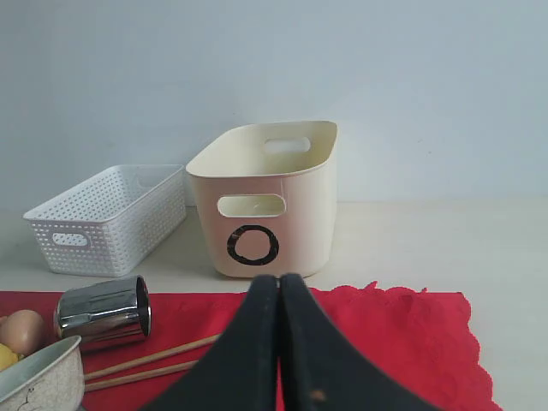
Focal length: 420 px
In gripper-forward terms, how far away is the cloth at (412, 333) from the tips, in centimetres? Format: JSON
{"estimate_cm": 22.2}
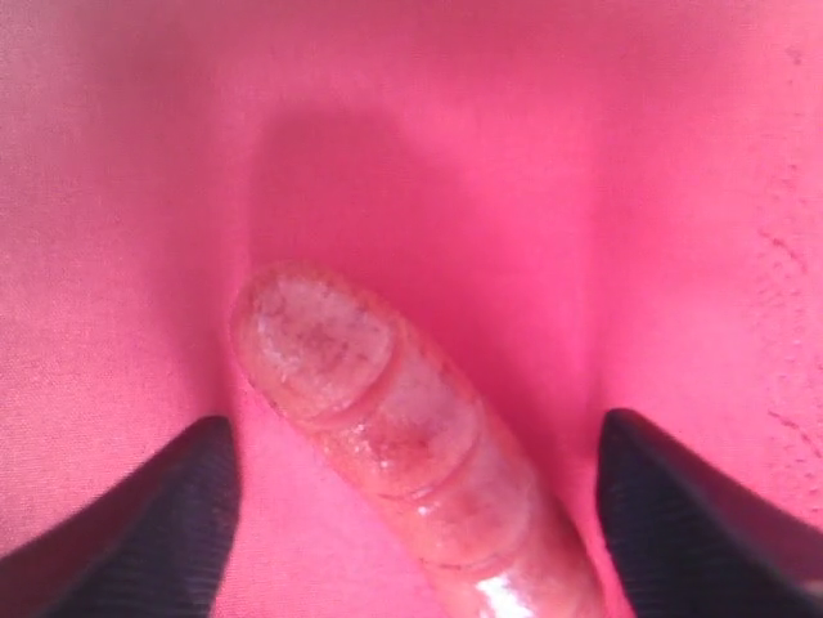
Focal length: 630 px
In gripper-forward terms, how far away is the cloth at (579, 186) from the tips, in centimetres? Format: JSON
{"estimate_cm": 2.8}
